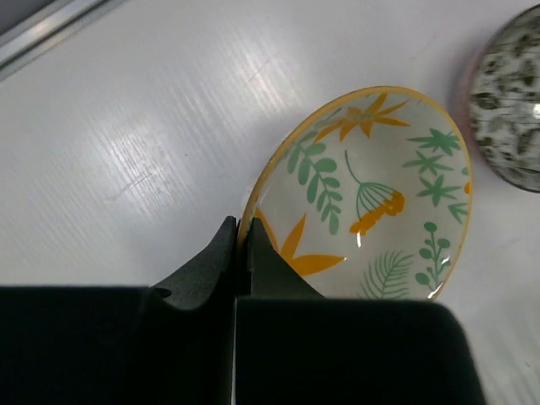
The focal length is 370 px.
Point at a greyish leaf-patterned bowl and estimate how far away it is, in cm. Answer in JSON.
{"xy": [512, 88], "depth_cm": 27.0}
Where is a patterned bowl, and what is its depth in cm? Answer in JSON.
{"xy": [361, 199], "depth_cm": 19.4}
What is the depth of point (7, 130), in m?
0.258
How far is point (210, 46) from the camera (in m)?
0.259
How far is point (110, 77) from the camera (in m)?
0.258
